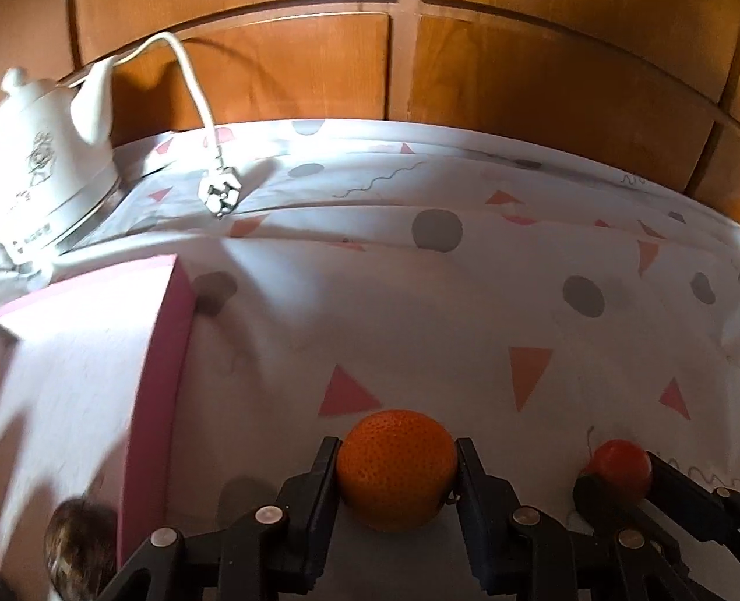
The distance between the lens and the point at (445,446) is 9.6 centimetres.
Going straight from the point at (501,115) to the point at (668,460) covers 33.1 centimetres.
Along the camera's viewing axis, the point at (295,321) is 16.8 centimetres out.
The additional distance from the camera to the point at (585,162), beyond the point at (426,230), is 9.3 centimetres.
